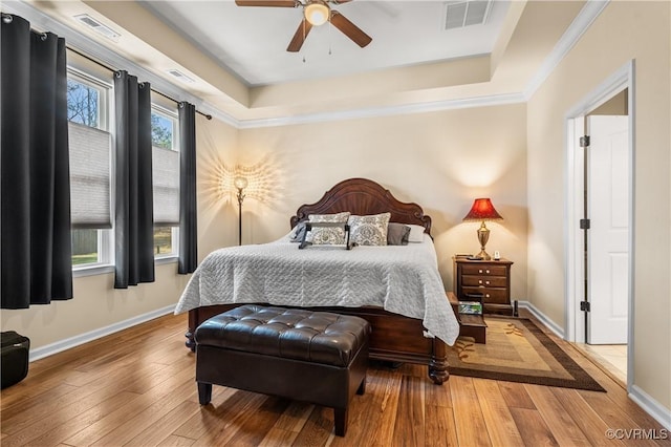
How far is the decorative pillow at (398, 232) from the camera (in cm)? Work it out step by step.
Opposite edges: (387, 233), (409, 233)
Physical size ≈ 26.5 cm
Size in the image = 409 − 387 = 22 px
Focal length ≈ 310 px
Distance from the camera = focal length × physical size / size in the image = 310 × 26.5 / 22 = 373.4 cm
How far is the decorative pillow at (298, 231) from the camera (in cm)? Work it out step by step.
Opposite edges: (306, 220), (290, 241)
Physical size ≈ 32.6 cm
Size in the image = √((306 − 290)² + (241 − 220)²) = 26 px
Distance from the camera = focal length × physical size / size in the image = 310 × 32.6 / 26 = 388.7 cm
